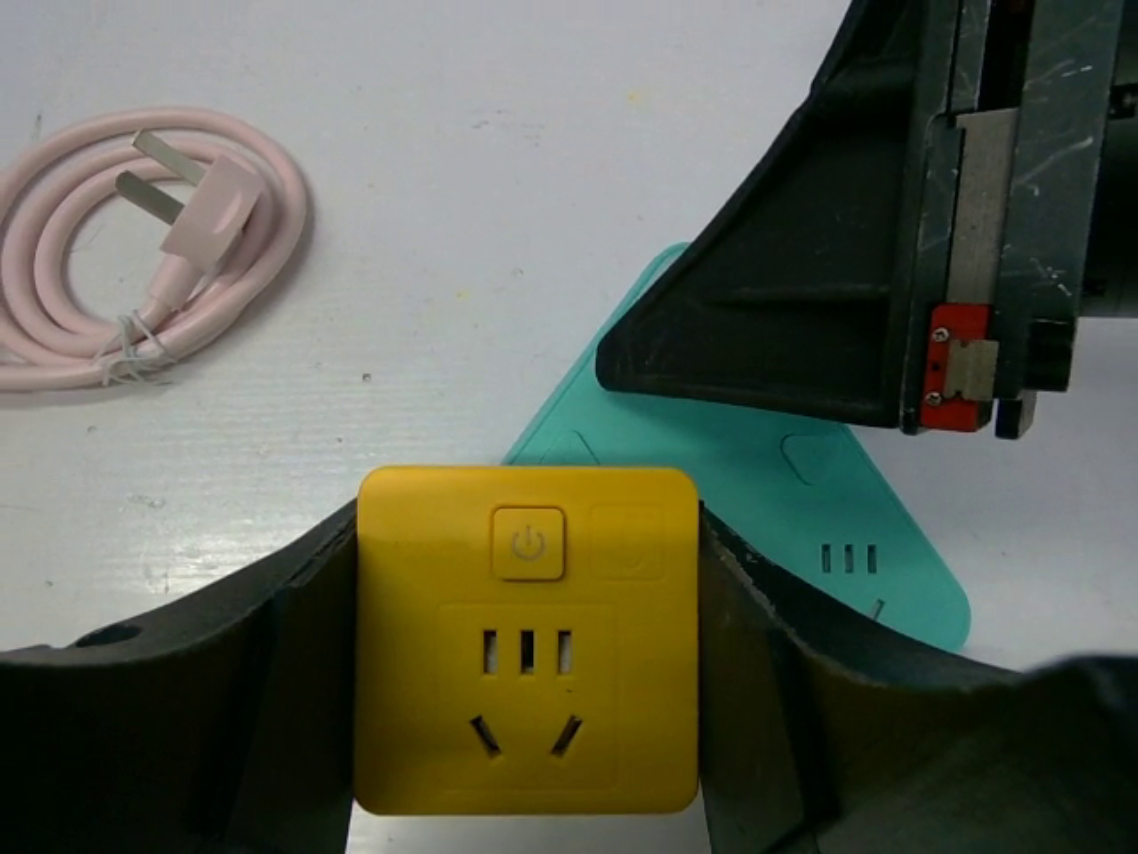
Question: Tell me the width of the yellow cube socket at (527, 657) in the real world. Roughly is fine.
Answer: Approximately 56 millimeters

